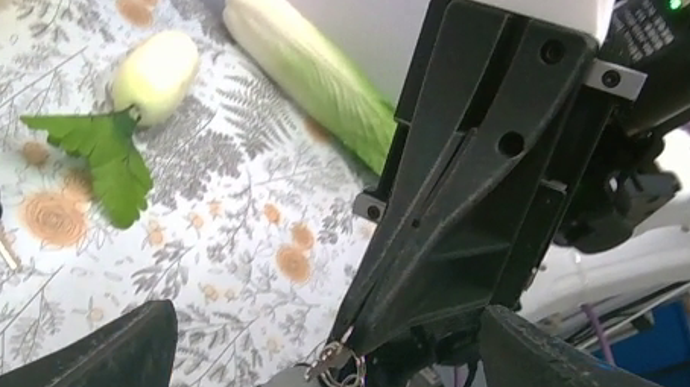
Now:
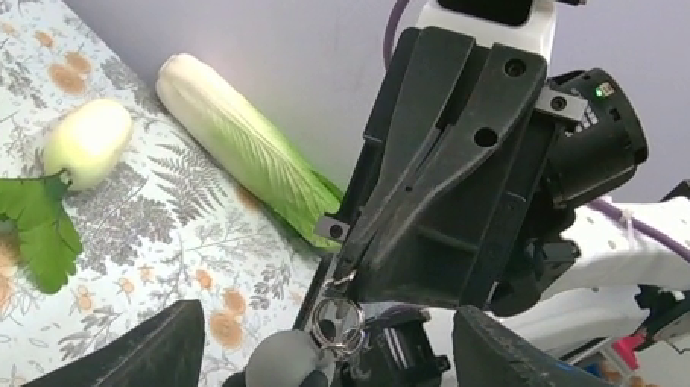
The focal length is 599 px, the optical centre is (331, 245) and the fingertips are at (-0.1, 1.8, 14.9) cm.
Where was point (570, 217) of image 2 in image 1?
[658, 146]
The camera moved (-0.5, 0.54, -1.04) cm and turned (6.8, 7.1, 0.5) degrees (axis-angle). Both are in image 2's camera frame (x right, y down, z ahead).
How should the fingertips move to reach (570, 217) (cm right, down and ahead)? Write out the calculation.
Same point in image 1: (658, 146)
Lens distortion: too large to triangulate
Depth ≈ 33.4 cm
Right of the camera = (x − centre x) × depth / focal length = (570 − 331) × 33.4 / 599 = 13.3 cm
Down from the camera = (y − centre y) × depth / focal length = (217 − 245) × 33.4 / 599 = -1.6 cm
From the fingertips = (right, down, depth) − fingertips = (13.3, -1.6, 33.4) − (-0.1, 1.8, 14.9) = (13.4, -3.4, 18.5) cm
If I closed now, would that point be between the fingertips? no
